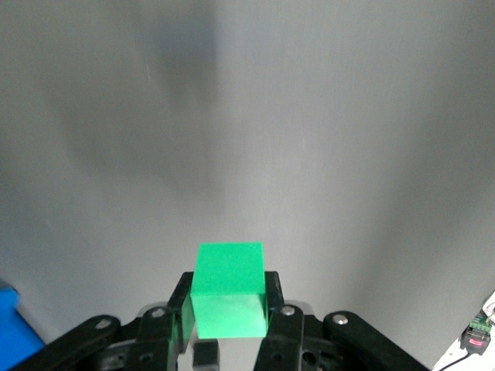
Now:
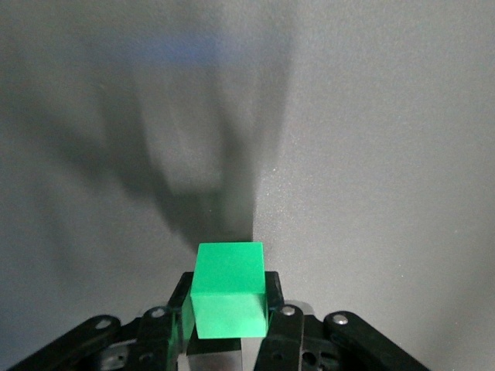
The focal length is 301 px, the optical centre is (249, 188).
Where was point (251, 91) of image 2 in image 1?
hidden
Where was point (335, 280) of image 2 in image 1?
hidden
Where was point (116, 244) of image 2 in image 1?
hidden
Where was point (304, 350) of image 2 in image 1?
on the gripper
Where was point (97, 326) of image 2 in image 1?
on the gripper
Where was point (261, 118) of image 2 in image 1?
hidden
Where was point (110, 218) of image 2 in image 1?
hidden
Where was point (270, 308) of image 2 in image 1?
on the gripper
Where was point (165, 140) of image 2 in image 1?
hidden
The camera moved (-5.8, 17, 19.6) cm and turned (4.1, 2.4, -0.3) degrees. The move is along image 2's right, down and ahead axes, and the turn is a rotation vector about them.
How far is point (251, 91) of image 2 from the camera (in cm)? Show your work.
Same point in image 1: hidden, so can't triangulate
Estimated depth ≈ 14.4 cm
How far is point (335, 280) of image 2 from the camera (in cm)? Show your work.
Same point in image 1: hidden, so can't triangulate
Estimated depth ≈ 21.9 cm
